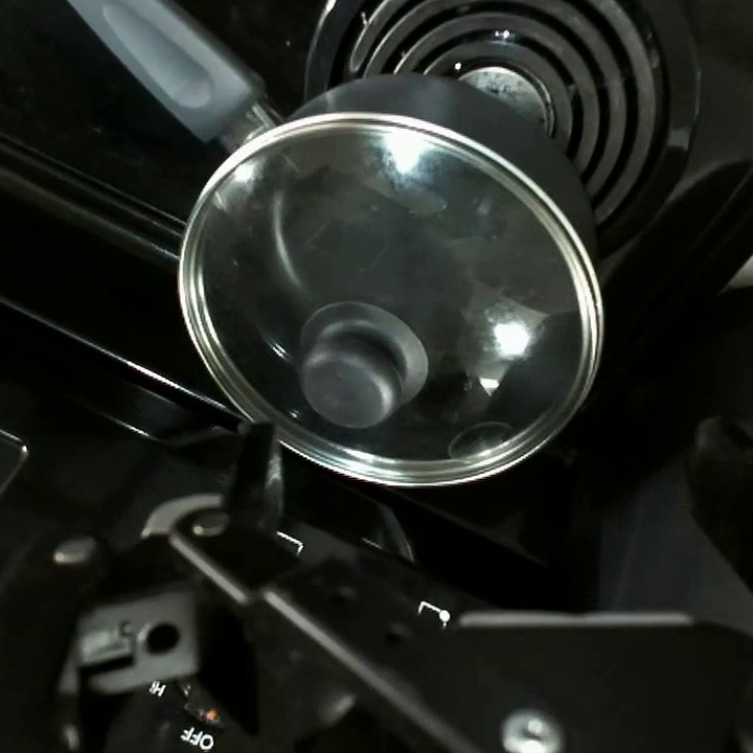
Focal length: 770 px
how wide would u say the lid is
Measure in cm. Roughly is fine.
19
